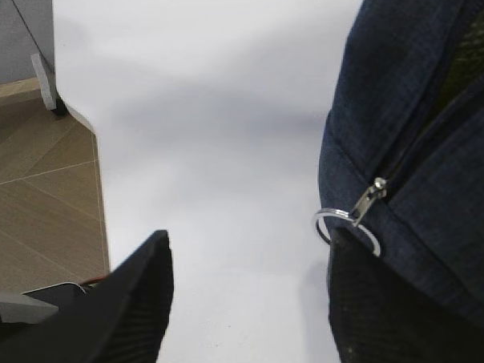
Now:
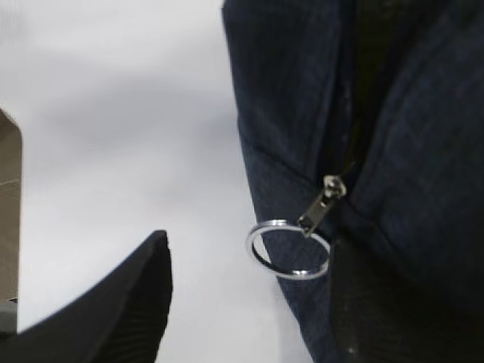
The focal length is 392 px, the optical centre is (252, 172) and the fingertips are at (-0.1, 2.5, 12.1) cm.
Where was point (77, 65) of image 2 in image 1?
[138, 71]
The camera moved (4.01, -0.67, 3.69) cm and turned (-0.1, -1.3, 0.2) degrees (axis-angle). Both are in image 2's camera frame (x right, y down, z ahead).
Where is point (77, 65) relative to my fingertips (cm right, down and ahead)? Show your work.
Match in image 1: (138, 71)
Lens distortion: small
With the camera's turn undone = (138, 71) rotated by (0.1, 1.3, -0.2) degrees = (147, 71)
Disparity in x = 147 - 77 = 70 px
Pixels from centre = 147 - 252 = -105 px
Depth = (focal length * move right - pixels from centre * move ahead) / disparity = (392 * 4.01 - (-105) * 3.69) / 70 = (1571.92 - (-387.45)) / 70 = 1959.37 / 70 = 28.0 cm
Right of the camera ~ -12.3 cm
Down from the camera ~ -7.6 cm
Offset = (right, down, depth) - fingertips = (-12.3, -7.6, 28.0) - (-0.1, 2.5, 12.1) = (-12.2, -10.1, 15.9) cm
Would closing now pinch that exact spot? no
